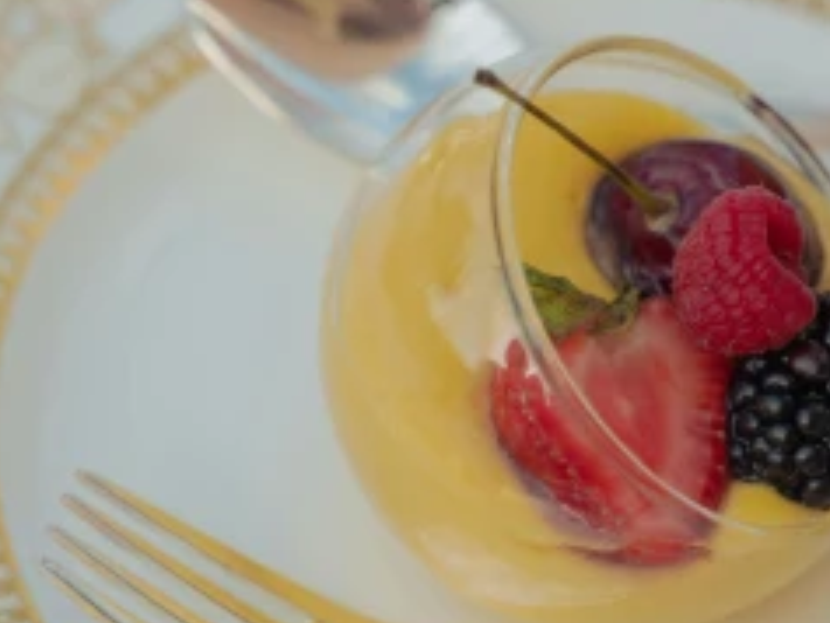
Along its longest axis, the dark cherry measures 26 mm.
The 3D distance between the yellow mousse dessert near (607,344) and the dark cherry near (681,204) comes to 24 mm.
